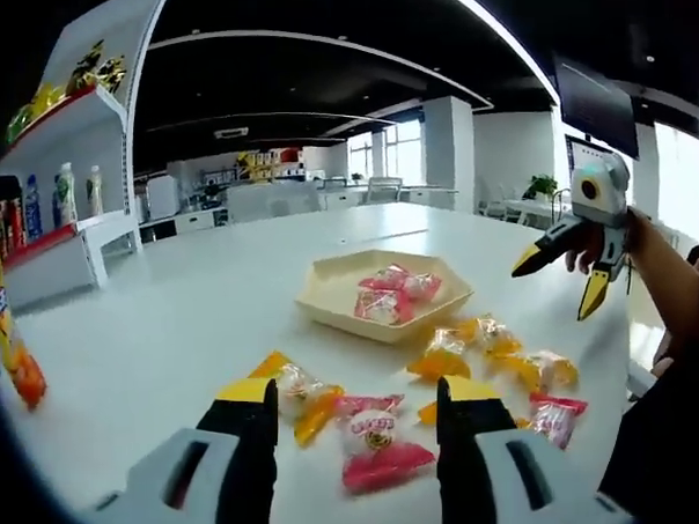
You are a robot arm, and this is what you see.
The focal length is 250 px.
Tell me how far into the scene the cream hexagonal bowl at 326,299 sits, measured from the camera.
about 29.7 centimeters
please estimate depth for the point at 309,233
about 68.8 centimeters
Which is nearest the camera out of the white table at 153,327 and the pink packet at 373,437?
the pink packet
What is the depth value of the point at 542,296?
about 26.5 centimeters
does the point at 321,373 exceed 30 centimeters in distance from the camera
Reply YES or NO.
NO
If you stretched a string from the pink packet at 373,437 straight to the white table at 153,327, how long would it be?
about 29.5 centimeters
